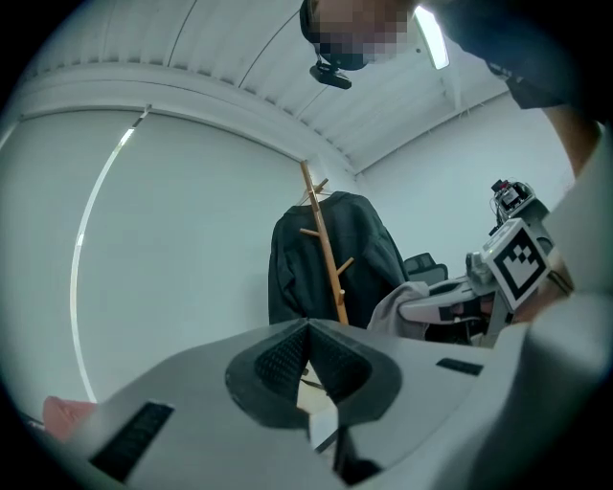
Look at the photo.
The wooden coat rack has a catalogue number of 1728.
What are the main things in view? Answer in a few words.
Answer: Dark garment, wooden rack, grippers, person, ceiling light
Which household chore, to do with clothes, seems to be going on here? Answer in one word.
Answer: Hanging
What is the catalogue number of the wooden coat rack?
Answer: The wooden coat rack's catalogue number is 1728.
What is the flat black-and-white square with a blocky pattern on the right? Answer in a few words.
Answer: A fiducial marker tag
the depth at pixel x=287, y=269 in cm?
Answer: 59.1
What's the depth to the spot at x=396, y=302 in cm?
Answer: 18.6
